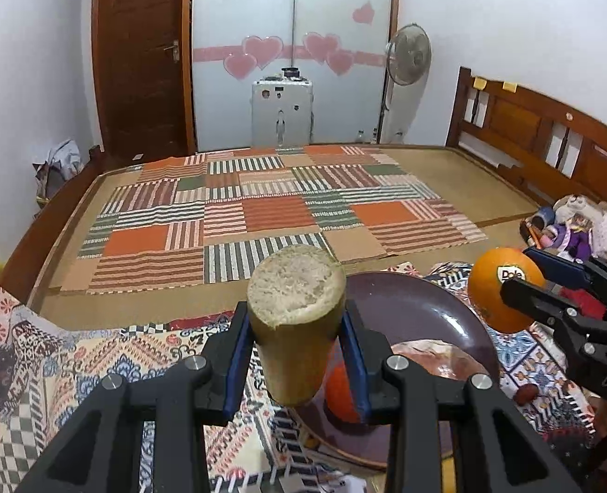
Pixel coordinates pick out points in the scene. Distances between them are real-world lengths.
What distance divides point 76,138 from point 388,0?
2715 millimetres

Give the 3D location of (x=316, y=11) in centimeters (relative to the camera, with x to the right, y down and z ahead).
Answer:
(10.4, -163.2, 148.8)

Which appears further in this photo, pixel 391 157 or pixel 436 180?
pixel 391 157

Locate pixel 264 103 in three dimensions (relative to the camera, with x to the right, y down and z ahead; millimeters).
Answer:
(-228, -831, 1503)

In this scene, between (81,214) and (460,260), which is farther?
(81,214)

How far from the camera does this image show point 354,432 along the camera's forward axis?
16.9cm

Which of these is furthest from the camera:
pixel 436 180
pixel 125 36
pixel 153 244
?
pixel 125 36

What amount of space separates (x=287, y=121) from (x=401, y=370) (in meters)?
1.71

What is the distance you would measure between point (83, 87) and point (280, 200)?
236.0cm

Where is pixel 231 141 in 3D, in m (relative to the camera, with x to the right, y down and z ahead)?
(-0.521, -0.757, 1.928)

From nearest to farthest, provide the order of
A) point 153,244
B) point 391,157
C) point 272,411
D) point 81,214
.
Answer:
point 272,411 < point 153,244 < point 81,214 < point 391,157

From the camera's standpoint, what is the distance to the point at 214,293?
1.764 feet

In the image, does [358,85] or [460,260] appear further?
[358,85]

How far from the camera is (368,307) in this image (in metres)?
0.27

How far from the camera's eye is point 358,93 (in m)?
1.95

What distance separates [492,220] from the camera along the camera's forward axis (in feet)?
2.75

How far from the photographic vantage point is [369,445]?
0.519 feet

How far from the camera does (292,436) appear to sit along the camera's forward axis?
0.18m

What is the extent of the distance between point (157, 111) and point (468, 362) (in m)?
2.69

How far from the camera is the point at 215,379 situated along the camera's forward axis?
0.07 metres

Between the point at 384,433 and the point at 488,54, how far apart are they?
1.74 metres

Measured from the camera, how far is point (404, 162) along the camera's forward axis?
1.19 m

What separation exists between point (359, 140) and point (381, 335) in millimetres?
2313
